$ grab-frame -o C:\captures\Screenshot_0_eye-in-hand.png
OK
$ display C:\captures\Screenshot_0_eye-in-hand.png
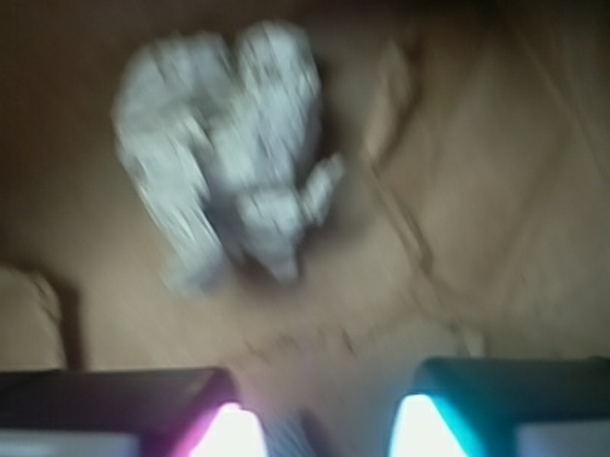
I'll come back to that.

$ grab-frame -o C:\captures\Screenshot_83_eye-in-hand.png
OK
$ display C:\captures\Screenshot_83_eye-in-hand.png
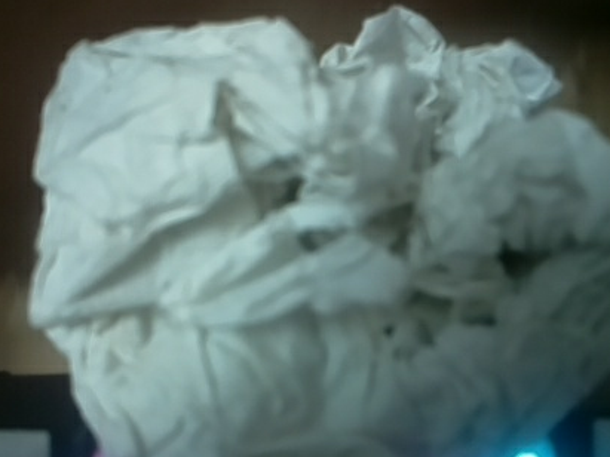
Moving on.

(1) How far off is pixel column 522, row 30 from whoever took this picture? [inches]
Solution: 4 inches
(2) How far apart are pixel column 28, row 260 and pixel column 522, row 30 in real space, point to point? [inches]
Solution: 5 inches
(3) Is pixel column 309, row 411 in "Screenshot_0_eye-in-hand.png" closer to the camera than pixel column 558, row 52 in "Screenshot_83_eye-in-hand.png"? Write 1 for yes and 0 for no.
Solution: 0
